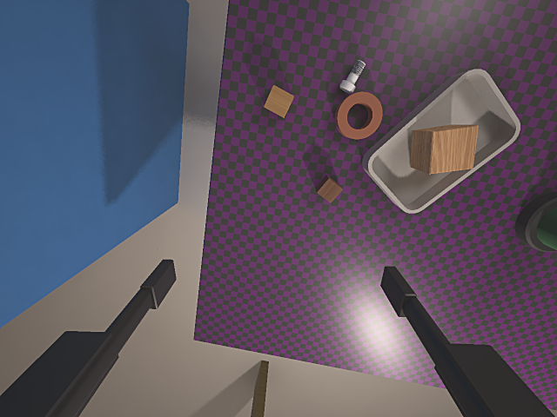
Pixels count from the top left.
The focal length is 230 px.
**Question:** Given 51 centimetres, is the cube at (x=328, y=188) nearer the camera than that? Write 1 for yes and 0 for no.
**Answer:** 1

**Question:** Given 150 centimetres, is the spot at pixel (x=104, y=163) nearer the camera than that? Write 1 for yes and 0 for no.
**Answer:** 1

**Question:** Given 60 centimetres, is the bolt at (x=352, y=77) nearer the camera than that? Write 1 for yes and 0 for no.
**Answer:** 1

